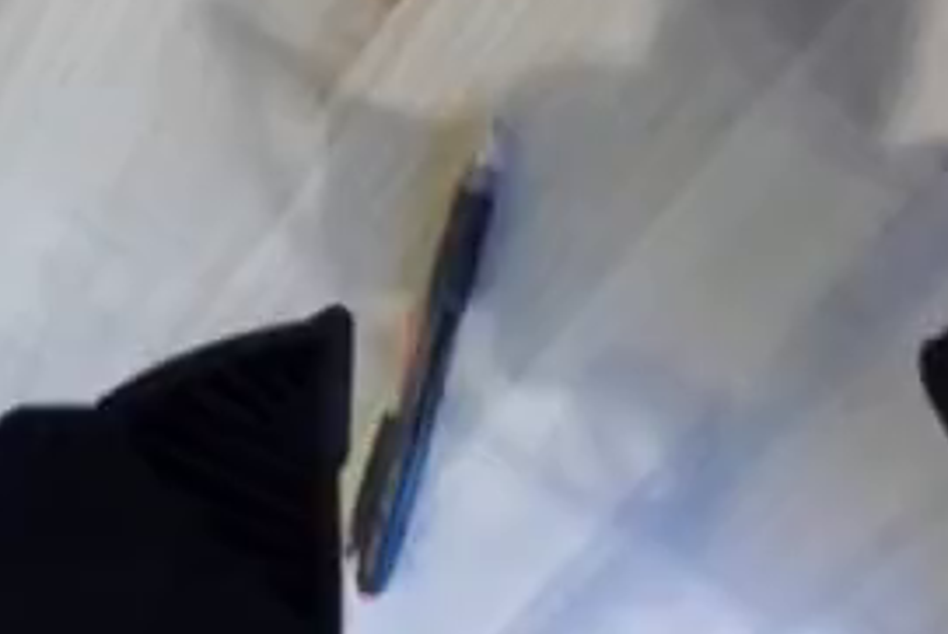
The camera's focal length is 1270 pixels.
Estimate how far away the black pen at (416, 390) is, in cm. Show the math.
True size ≈ 14.0 cm
Edge pixels: (360, 588), (493, 123)
Apparent size = √((493 − 360)² + (588 − 123)²) = 484 px
Distance = focal length × true size ÷ apparent size = 1270 × 14.0 ÷ 484 = 36.7 cm
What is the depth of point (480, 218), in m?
0.343
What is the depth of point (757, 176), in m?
0.333
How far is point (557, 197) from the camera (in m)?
0.344
